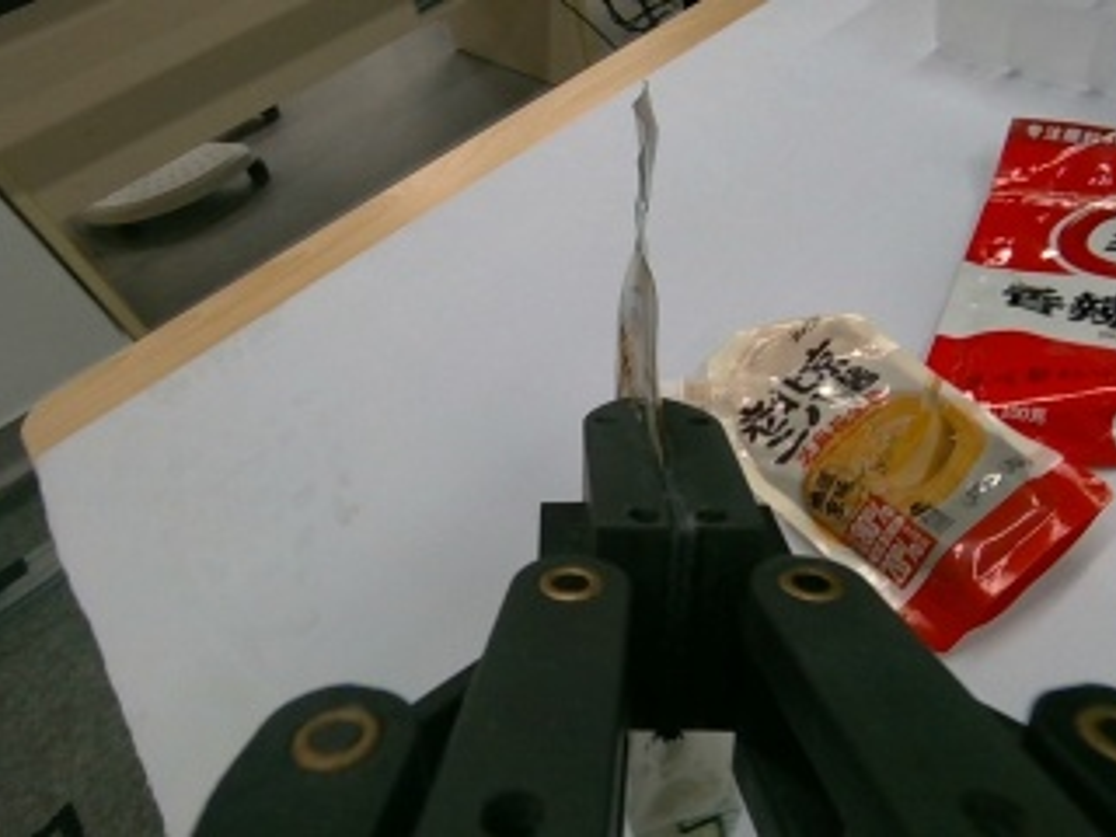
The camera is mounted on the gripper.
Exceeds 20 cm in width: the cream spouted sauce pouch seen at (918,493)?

No

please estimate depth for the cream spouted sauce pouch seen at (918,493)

Roughly 28.0 cm.

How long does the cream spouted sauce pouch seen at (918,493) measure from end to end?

It's about 15.5 cm long.

